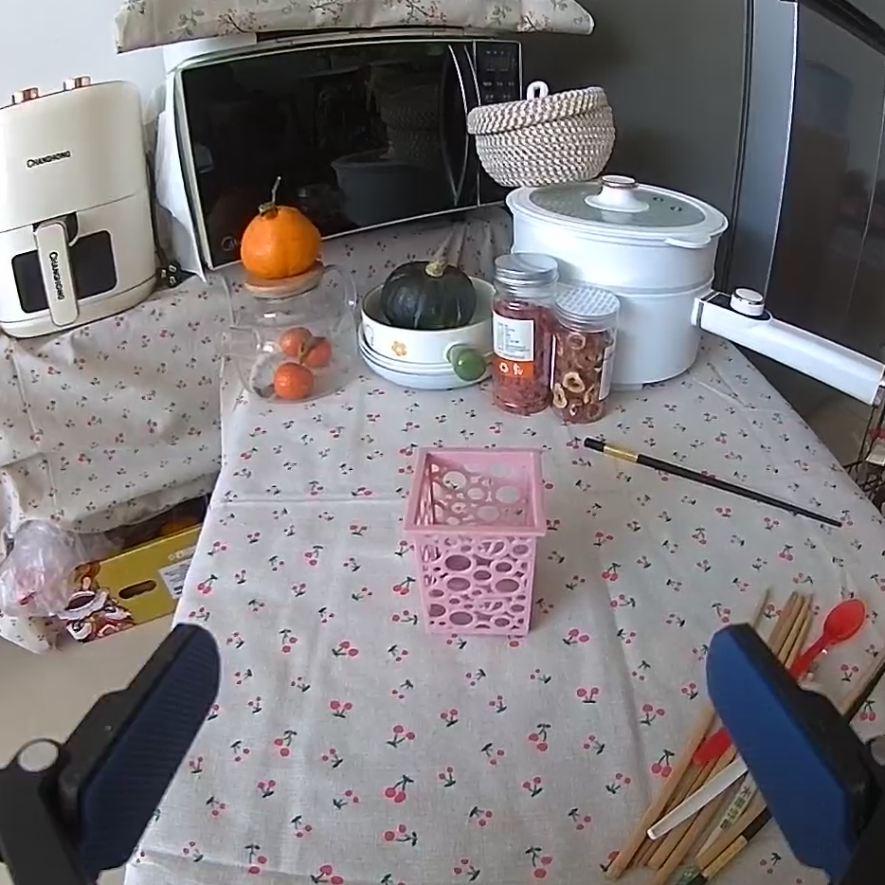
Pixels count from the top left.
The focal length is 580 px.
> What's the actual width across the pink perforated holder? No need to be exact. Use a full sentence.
A grasp on the pink perforated holder requires a jaw opening of about 71mm.
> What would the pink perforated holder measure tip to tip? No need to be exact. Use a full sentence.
The physical length of the pink perforated holder comes to roughly 120mm.
